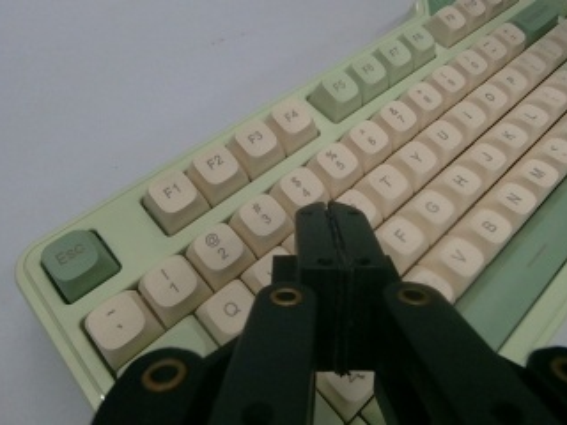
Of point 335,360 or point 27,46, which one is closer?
point 335,360

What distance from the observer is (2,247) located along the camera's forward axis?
16.5 cm

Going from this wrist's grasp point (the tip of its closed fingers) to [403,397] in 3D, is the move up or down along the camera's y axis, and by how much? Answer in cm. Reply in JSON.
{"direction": "down", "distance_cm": 2.4}

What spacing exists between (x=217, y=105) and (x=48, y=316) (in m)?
0.136

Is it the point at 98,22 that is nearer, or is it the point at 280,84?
the point at 280,84

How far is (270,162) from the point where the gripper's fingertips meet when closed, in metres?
0.050

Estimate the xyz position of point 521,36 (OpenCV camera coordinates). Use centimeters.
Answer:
(12.6, -9.3, 20.0)

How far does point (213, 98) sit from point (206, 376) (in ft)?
0.604

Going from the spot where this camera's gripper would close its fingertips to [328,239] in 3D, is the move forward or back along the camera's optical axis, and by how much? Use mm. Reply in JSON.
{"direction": "back", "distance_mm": 31}

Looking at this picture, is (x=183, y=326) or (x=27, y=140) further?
(x=27, y=140)

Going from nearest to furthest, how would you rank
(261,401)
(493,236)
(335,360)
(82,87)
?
(261,401)
(335,360)
(493,236)
(82,87)

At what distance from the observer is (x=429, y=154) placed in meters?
0.157

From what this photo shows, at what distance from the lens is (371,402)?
0.110 metres

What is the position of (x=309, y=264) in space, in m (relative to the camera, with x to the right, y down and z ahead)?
(0.005, 0.010, 0.075)

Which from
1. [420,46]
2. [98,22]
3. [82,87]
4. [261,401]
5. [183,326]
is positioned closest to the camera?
[261,401]

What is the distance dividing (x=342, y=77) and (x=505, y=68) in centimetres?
8.7

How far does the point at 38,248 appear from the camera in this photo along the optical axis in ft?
0.427

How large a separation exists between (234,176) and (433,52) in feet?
0.410

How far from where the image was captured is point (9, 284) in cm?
15.6

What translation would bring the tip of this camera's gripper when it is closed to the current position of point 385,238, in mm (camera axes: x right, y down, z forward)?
(26, 2, 23)

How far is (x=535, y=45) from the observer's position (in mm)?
201

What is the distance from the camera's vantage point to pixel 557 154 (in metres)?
0.161

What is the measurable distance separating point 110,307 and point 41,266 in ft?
0.108

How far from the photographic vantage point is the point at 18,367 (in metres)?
0.139

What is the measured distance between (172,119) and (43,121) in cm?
6.9

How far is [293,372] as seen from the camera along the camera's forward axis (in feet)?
0.175

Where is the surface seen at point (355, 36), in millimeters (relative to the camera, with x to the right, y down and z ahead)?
(47, -116, 251)
